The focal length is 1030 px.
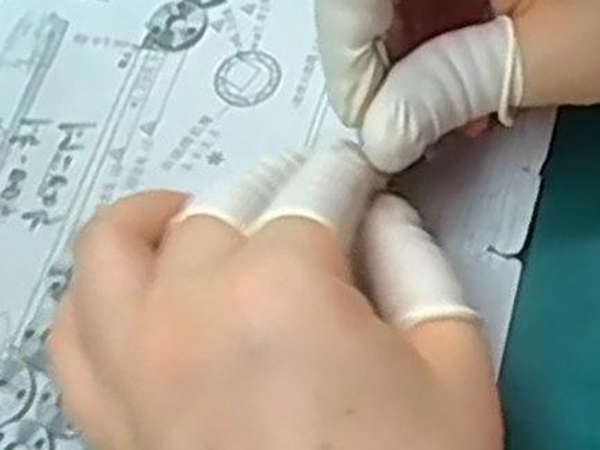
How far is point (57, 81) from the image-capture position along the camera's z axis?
12.34 inches

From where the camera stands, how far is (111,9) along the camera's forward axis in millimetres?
323

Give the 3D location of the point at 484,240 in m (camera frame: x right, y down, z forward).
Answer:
(0.047, 0.004, 0.257)

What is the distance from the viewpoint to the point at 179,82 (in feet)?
0.995

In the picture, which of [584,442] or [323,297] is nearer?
[323,297]

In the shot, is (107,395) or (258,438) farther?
(107,395)

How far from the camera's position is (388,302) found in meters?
0.219

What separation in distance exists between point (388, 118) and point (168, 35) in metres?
0.104

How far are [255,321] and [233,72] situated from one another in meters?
0.133

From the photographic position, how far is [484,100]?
24.2 centimetres

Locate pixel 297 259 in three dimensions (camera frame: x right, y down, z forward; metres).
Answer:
(0.000, 0.007, 0.194)

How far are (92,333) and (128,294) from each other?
1.3cm

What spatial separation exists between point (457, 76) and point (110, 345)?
99mm

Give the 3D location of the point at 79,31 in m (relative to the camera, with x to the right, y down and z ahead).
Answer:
(-0.066, -0.058, 0.321)

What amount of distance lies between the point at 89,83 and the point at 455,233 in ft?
0.396

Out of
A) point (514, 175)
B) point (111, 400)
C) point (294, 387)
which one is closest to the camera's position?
point (294, 387)

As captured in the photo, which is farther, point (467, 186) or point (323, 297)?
point (467, 186)

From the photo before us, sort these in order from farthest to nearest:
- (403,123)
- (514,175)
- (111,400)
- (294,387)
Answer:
(514,175)
(403,123)
(111,400)
(294,387)

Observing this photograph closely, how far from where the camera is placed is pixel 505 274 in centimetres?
25.1

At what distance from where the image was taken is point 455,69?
0.239 meters

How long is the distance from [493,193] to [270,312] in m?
0.099

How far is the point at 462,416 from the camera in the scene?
0.641ft

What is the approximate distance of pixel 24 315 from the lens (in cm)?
27.7
